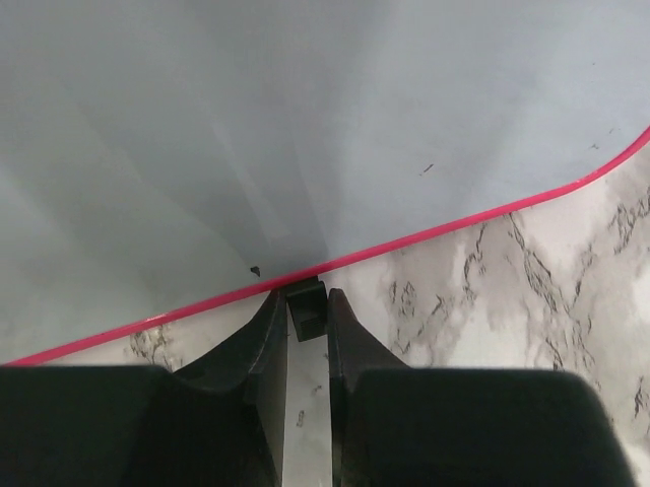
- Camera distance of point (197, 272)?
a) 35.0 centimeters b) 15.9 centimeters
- b)
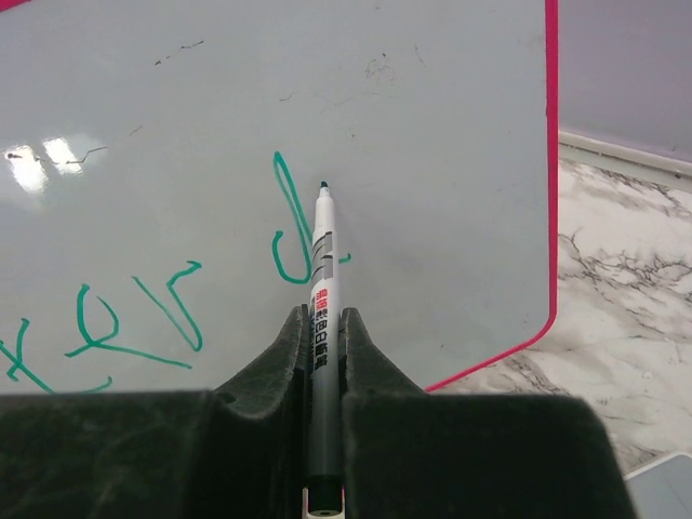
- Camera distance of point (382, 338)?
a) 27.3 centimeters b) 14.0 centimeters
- a)
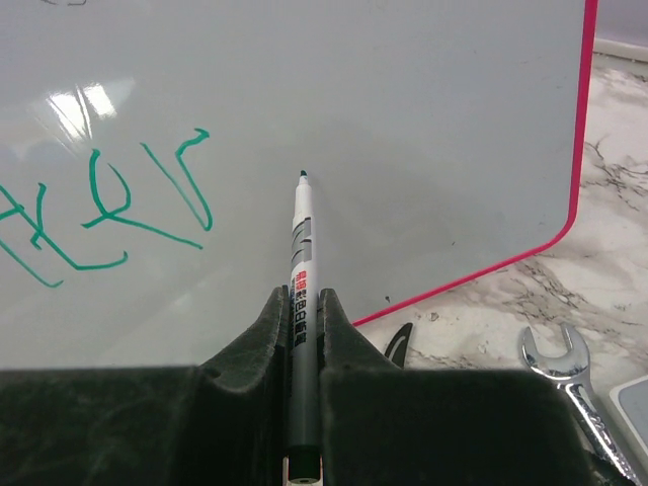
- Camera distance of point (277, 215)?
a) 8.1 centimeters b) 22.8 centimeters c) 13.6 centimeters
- b)
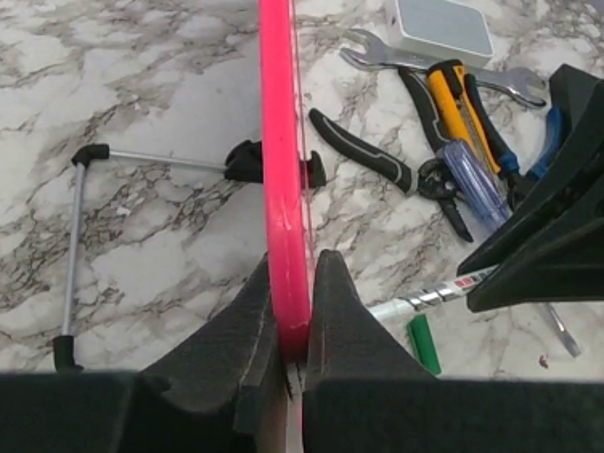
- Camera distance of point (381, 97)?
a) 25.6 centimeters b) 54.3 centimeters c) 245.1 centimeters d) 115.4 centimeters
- b)
